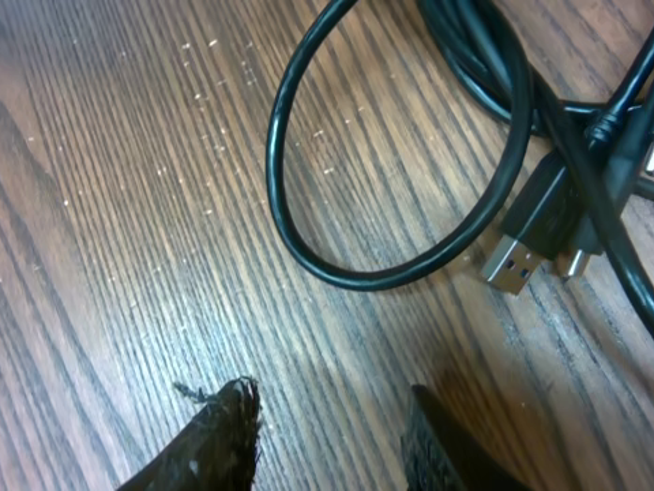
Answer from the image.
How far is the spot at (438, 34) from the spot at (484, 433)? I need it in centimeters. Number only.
10.9

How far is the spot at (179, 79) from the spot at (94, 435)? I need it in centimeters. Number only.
12.7

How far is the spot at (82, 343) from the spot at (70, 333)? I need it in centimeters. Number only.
0.6

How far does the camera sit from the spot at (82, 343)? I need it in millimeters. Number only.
157

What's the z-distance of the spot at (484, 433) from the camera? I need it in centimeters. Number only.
11.7

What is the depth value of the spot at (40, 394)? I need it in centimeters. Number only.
16.0

